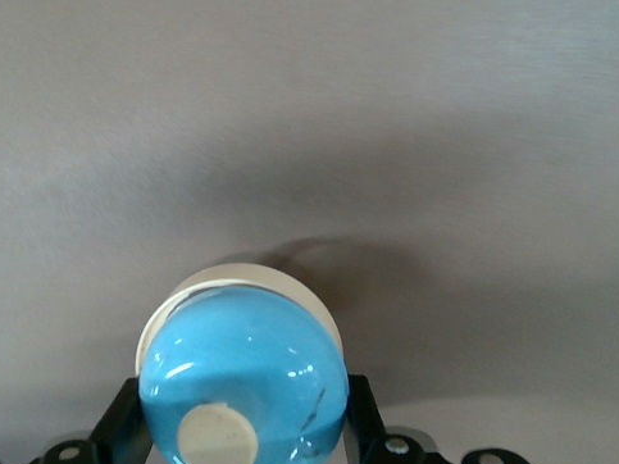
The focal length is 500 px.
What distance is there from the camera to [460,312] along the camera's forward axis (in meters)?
0.167

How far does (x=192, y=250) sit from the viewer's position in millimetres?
184

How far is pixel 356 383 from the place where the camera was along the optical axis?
0.489 feet

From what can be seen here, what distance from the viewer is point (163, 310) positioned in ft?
0.498

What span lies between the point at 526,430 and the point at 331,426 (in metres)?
0.078

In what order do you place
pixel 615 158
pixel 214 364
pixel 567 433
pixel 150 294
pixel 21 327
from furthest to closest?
pixel 21 327, pixel 150 294, pixel 567 433, pixel 615 158, pixel 214 364

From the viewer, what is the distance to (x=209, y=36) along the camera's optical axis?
16.6 cm

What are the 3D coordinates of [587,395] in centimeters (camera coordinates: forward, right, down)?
(16.3, 8.8, 5.2)

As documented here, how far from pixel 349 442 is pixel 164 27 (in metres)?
0.148

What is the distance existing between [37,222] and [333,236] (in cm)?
12.7

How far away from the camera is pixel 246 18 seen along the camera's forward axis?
162mm

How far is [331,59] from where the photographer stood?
0.159 meters

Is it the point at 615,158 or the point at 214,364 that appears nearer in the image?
the point at 214,364

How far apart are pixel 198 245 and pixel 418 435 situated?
101 mm

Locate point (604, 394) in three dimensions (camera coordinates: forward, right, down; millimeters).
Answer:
(162, 92, 51)

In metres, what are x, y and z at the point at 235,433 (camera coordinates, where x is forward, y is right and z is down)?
(0.122, -0.018, 0.050)

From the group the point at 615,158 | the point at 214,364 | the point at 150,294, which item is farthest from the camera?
the point at 150,294

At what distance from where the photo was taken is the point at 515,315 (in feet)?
0.536

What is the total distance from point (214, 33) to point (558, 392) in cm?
16.4

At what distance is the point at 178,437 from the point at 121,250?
0.093m

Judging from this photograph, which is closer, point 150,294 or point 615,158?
point 615,158

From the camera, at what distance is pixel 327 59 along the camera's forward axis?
0.159 metres

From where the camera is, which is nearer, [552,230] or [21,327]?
[552,230]
